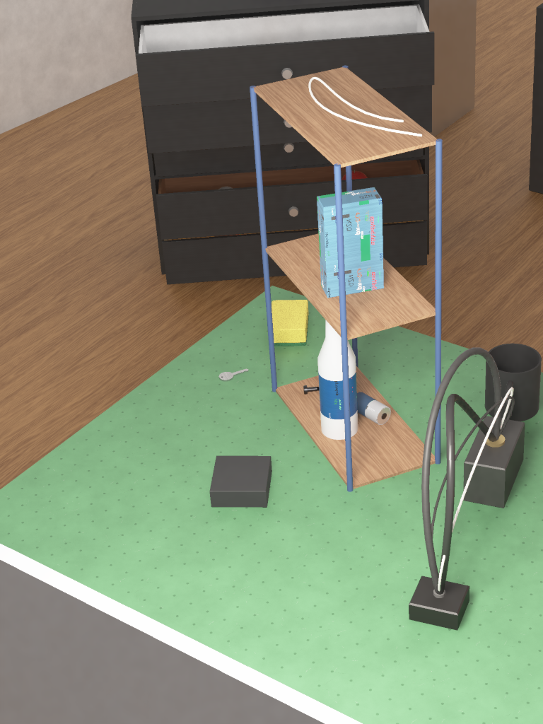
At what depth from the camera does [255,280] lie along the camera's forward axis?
4098 millimetres

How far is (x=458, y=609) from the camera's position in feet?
6.406

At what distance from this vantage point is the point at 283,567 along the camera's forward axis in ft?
6.864

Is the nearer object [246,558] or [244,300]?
[246,558]

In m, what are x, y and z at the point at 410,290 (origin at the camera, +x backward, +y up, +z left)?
(-2.175, 0.108, -0.209)

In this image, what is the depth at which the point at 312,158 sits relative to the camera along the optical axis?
13.002ft

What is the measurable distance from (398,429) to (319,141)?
56.3 centimetres

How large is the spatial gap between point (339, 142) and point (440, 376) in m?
0.411

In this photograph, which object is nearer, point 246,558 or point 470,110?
point 246,558

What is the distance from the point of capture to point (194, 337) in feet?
12.682

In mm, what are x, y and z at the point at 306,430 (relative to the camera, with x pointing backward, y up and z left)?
(-2361, -113, -57)

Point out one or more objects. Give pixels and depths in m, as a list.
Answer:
- bottle (334,387): 2.275 m
- sponge (290,322): 2.579 m

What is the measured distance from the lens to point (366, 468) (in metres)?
2.265

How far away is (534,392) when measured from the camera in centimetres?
233.2

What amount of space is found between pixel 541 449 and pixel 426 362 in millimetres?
307

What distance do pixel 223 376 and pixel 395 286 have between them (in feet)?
1.453

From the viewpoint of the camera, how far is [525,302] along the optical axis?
3912 millimetres
